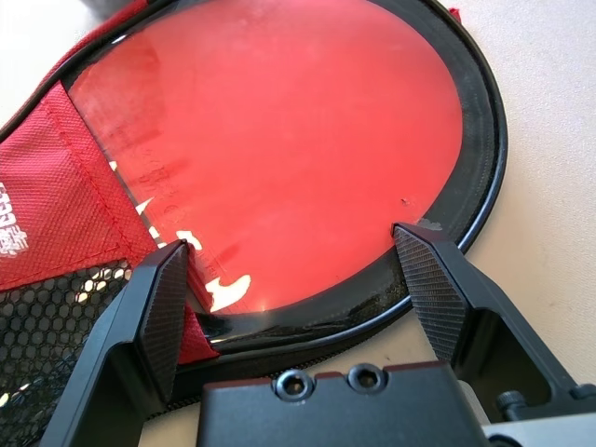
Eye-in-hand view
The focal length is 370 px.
Input: Depth order question: does the spot at (340, 291) come after the spot at (564, 135) going away from the camera? Reply YES or NO.
Output: NO.
Input: Of the ping-pong paddle seen at (280, 140) and the spot at (519, 395), which has the smaller depth?
Output: The spot at (519, 395).
Input: distance from camera to the spot at (277, 249)?
Output: About 12.8 centimeters.
